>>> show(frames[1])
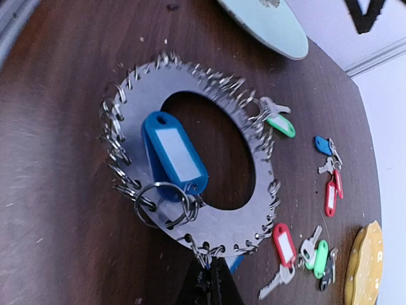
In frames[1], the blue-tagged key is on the right.
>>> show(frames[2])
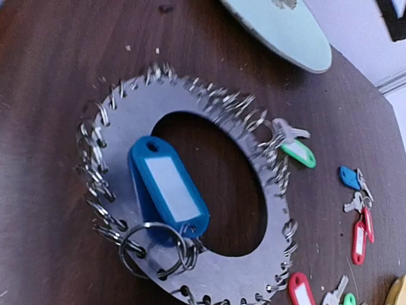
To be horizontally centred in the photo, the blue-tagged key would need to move left.
